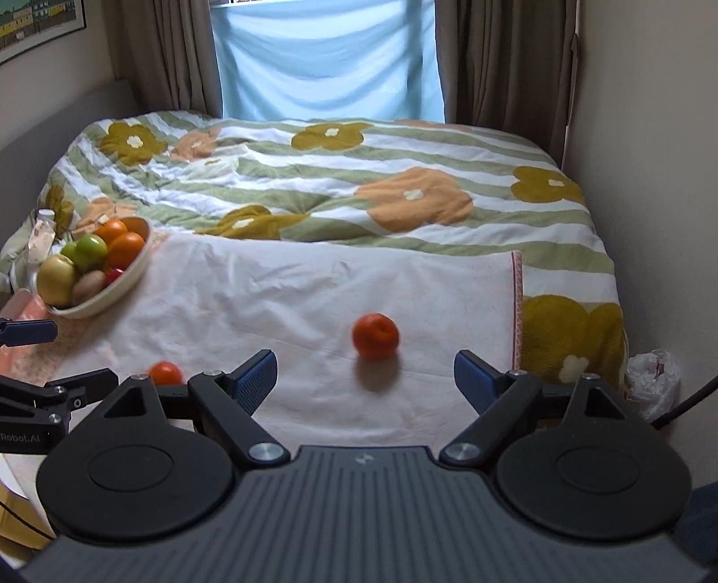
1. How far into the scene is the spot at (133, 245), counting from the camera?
34.7 centimeters.
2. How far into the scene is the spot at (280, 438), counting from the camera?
22.4 centimeters.
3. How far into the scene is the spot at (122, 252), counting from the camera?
33.7 centimeters.
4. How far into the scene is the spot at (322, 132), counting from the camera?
109.2 centimeters.
